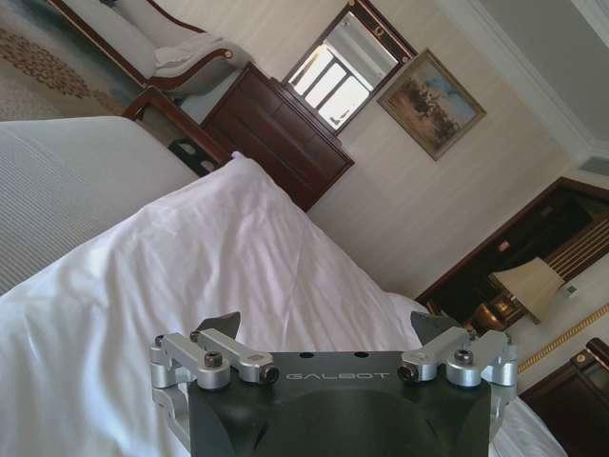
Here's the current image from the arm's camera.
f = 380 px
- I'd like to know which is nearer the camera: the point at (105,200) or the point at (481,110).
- the point at (105,200)
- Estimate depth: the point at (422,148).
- about 353 centimetres
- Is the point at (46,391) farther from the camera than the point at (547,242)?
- no
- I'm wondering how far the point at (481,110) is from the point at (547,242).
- about 134 centimetres
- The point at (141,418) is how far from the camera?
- about 45 centimetres
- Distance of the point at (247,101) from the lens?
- about 303 centimetres
